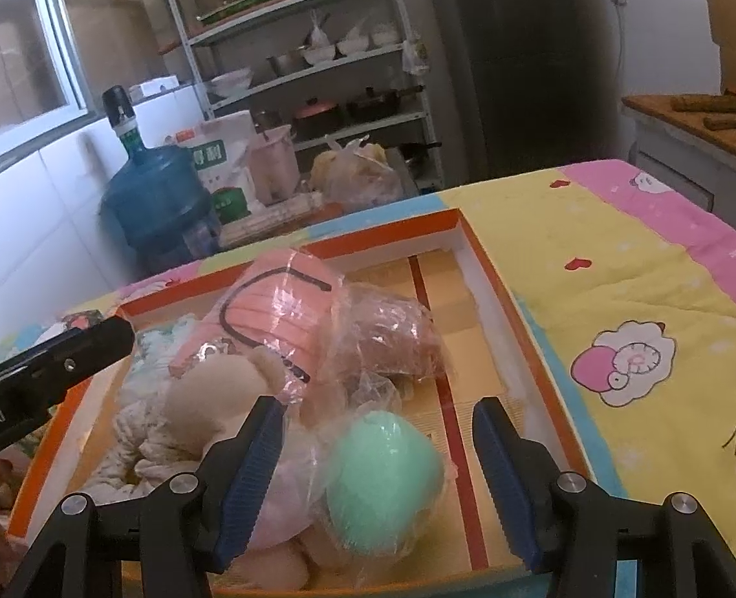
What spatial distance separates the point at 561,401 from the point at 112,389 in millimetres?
303

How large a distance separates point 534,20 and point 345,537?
183.2 centimetres

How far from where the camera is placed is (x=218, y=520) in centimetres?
6.7

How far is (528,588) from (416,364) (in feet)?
0.370

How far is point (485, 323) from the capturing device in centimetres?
21.4

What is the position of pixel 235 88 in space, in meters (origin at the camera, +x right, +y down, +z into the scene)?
(-0.625, -0.983, 1.608)

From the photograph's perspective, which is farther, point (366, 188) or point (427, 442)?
point (366, 188)

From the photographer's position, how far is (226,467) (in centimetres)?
8.1

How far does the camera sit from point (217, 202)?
114.4 centimetres

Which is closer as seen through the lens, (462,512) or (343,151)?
(462,512)

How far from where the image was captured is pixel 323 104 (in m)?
1.814

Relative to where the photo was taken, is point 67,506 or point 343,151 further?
point 343,151

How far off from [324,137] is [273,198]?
1.969ft

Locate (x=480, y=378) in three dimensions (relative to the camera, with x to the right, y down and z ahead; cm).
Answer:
(5.5, 3.9, 18.7)

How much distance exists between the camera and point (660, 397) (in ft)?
0.469

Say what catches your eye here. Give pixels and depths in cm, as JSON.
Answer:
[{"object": "beige plush", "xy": [221, 395], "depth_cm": 15.0}, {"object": "box", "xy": [501, 324], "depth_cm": 19.7}, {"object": "pink pack", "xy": [273, 311], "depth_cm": 20.0}, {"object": "mat", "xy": [681, 376], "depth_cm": 14.6}]

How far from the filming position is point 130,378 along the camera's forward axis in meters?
0.226

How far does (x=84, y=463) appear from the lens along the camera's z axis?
20.3cm
